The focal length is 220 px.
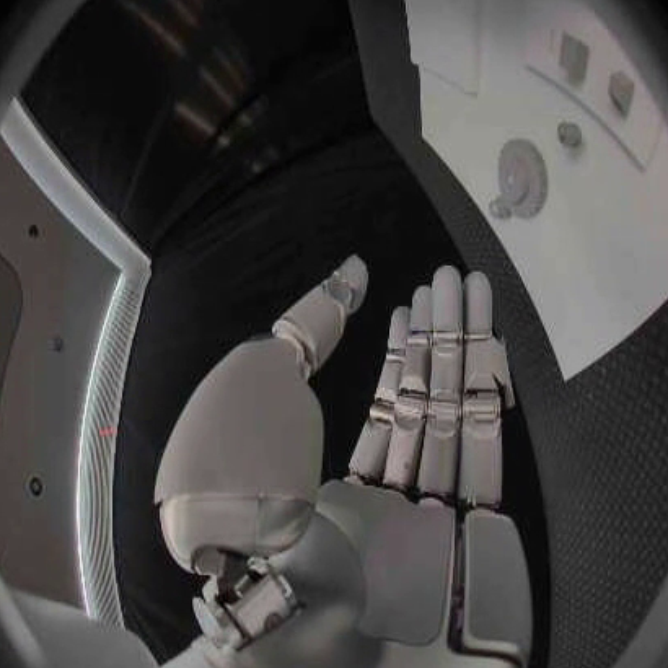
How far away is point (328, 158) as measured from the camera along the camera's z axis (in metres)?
1.277

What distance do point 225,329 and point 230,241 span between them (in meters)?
0.511

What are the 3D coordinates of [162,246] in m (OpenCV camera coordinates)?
(-1.517, -0.648, 1.602)

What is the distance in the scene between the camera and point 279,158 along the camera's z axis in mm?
1292

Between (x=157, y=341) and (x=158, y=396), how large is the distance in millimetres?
340

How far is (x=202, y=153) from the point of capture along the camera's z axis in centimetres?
113.2

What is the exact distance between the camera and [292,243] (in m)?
1.104

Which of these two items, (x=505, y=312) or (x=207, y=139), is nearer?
(x=505, y=312)

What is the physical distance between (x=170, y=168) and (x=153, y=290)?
787 millimetres

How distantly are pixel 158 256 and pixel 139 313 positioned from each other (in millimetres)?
459

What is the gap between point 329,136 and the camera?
121.8 centimetres

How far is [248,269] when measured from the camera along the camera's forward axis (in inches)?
44.83

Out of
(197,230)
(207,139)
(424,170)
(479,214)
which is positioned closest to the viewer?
(479,214)

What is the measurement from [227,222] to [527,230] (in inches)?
63.25

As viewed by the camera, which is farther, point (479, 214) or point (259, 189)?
point (259, 189)

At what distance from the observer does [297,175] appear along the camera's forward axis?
1.307m

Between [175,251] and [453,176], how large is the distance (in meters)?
1.962

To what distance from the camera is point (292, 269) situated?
3.424ft

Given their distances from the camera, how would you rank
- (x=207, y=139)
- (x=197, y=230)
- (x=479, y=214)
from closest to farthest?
(x=479, y=214), (x=207, y=139), (x=197, y=230)

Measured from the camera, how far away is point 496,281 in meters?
0.255

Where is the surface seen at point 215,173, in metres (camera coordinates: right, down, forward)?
(-0.795, -0.884, 1.267)

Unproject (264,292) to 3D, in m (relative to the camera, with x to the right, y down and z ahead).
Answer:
(-0.332, -0.163, 1.048)
